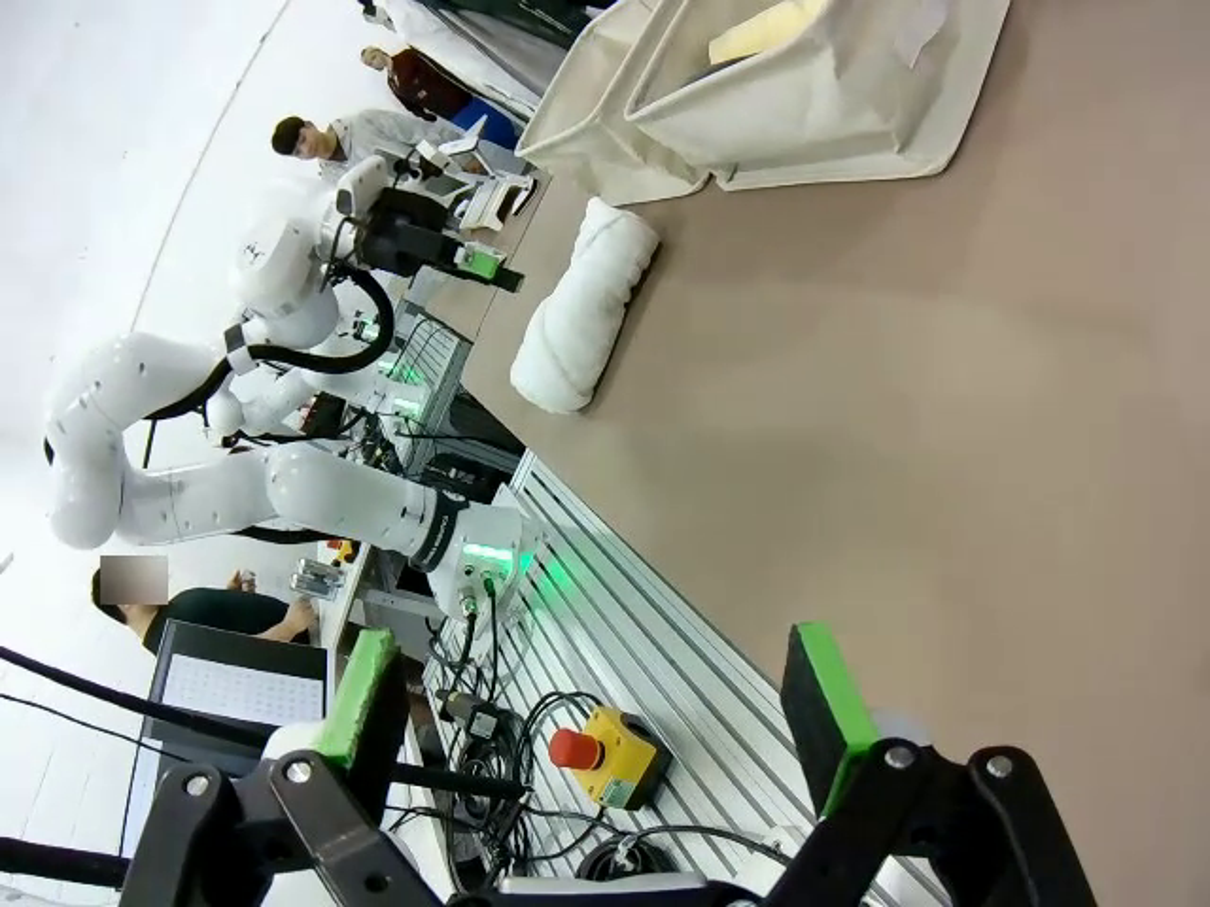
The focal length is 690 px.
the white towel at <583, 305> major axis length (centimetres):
20.8
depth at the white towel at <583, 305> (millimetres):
640
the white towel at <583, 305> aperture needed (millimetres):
74
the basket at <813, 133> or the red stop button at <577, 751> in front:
basket
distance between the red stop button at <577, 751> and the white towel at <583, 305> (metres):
0.420
